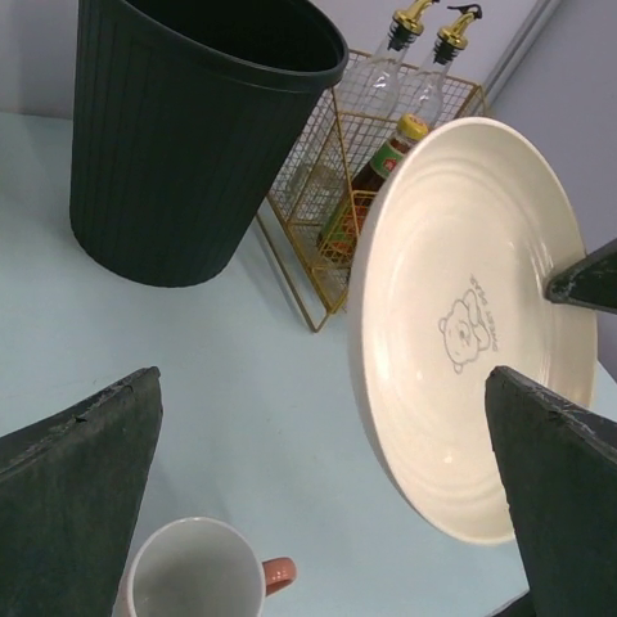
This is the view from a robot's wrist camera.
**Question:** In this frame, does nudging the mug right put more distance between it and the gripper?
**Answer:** No

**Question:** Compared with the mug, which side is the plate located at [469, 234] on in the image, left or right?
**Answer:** right

